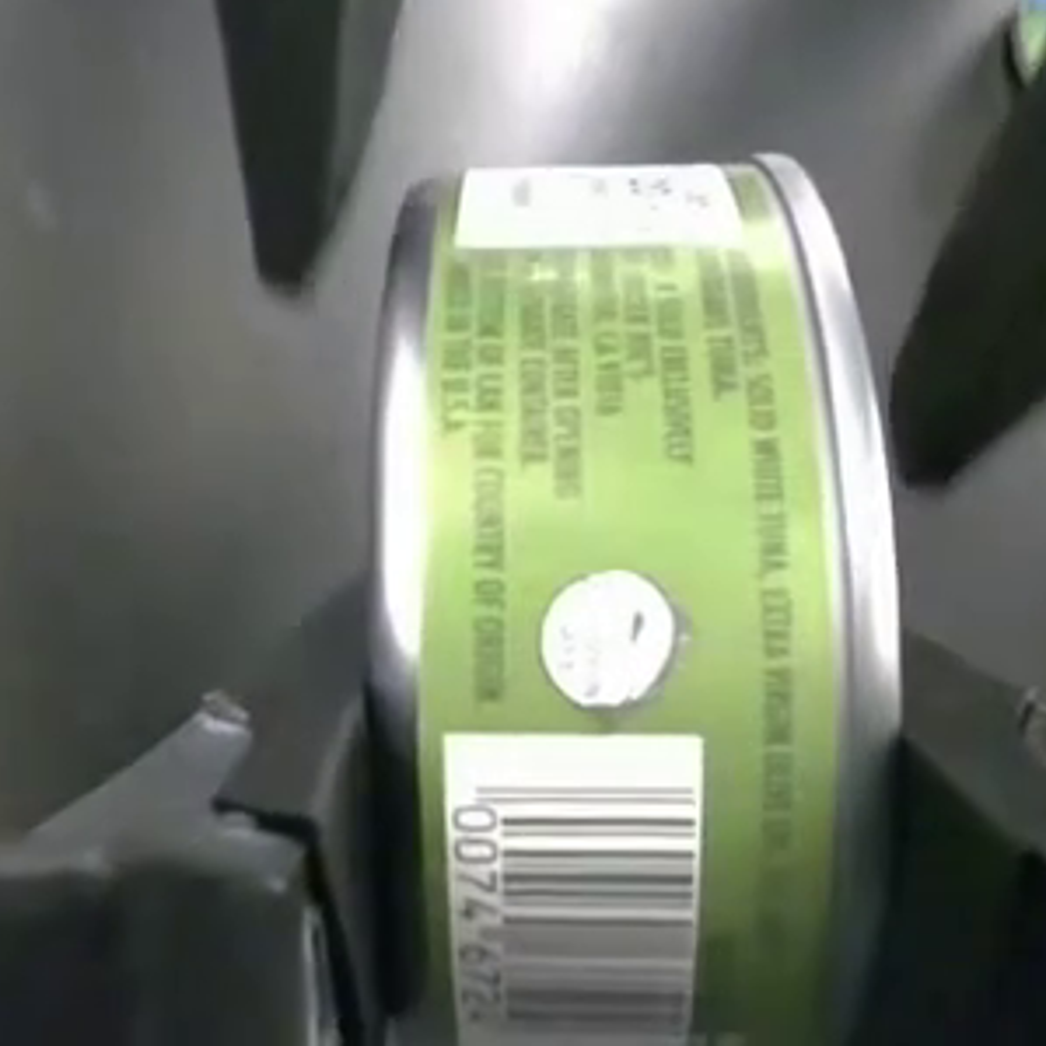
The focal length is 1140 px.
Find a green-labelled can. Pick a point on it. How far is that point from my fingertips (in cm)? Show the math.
Where the fingertips would meet: at (571, 607), depth: about 10.9 cm
Green-labelled can: at (627, 659), depth: about 7.0 cm
Forward = object depth - fingertip depth = 7.0 - 10.9 = -3.9 cm
Right of the fingertips: about 0.0 cm
Down from the fingertips: about -0.3 cm
Straight-line distance = sqrt(forward^2 + right^2 + down^2) = sqrt((-3.9)^2 + 0.0^2 + (-0.3)^2) = 3.9 cm
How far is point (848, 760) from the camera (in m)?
0.070
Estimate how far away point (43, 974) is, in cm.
3.5
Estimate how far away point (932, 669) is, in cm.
7.8
